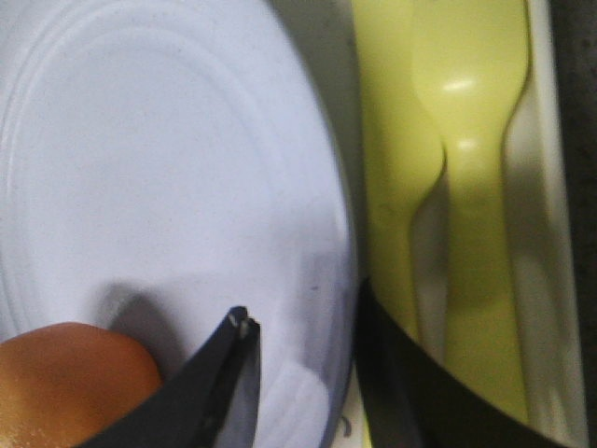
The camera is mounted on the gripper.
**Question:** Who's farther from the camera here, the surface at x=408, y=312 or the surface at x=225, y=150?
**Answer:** the surface at x=225, y=150

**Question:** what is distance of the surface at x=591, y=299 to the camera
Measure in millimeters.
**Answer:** 108 millimeters

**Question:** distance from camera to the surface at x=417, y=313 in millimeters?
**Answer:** 123 millimeters

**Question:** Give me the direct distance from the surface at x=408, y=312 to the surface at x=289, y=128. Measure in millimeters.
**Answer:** 62 millimeters

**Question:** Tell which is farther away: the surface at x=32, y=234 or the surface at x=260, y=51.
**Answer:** the surface at x=32, y=234

